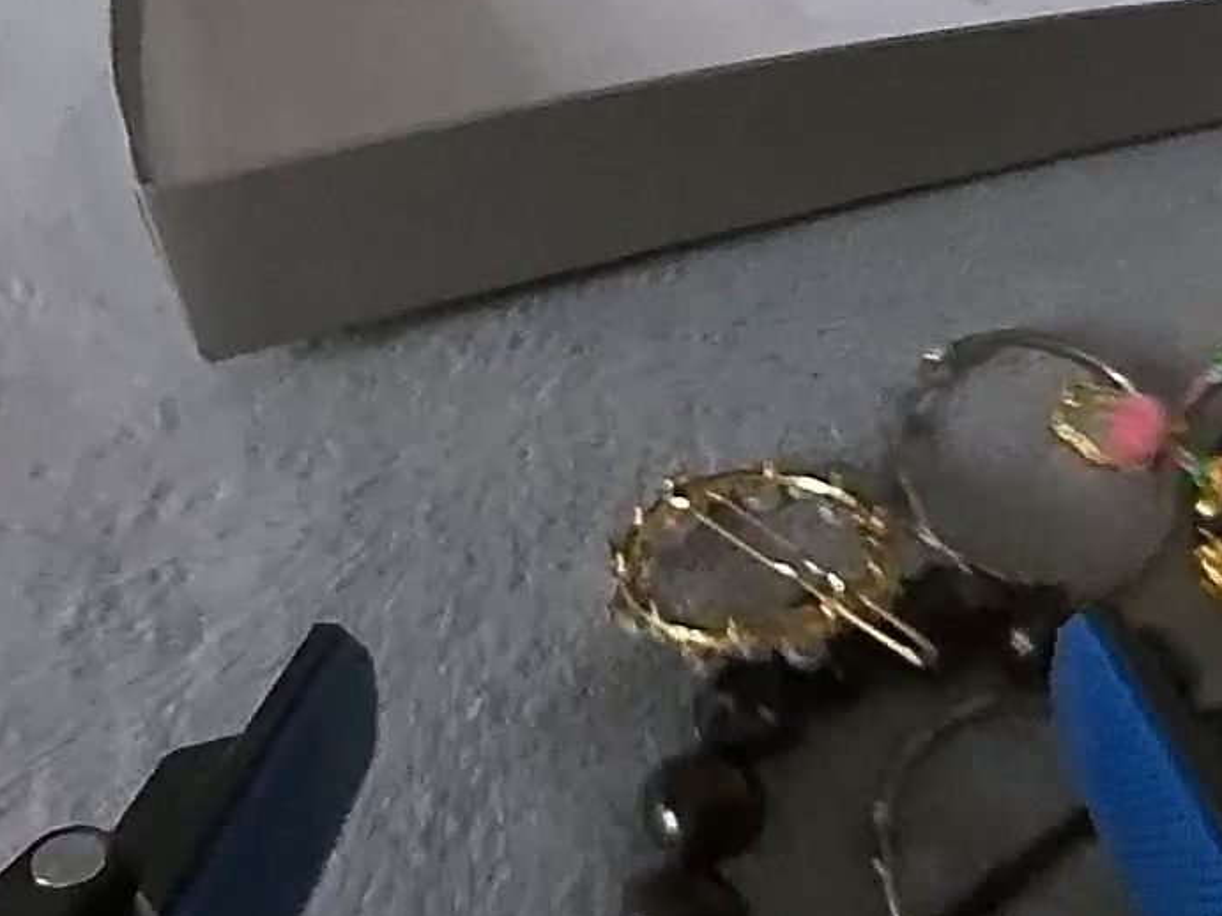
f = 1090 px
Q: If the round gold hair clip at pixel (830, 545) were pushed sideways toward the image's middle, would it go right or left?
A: left
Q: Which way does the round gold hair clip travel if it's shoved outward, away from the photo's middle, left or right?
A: right
